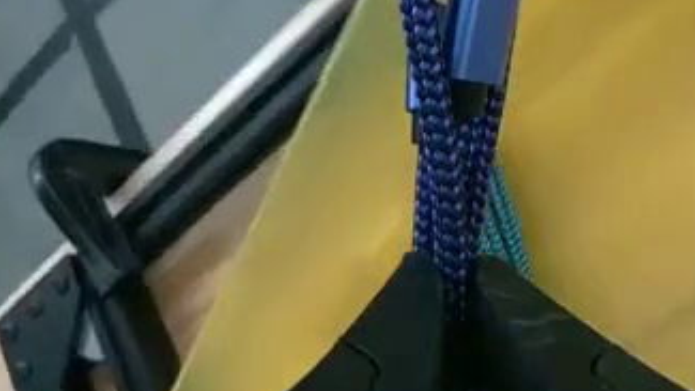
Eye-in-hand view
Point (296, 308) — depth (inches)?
around 10.3 in
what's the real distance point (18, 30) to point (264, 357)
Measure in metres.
around 1.846 m
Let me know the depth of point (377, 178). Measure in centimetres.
around 25.3 cm
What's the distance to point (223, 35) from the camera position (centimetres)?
around 146.6 cm
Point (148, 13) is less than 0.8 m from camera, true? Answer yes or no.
no
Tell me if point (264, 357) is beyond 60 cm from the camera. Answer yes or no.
no
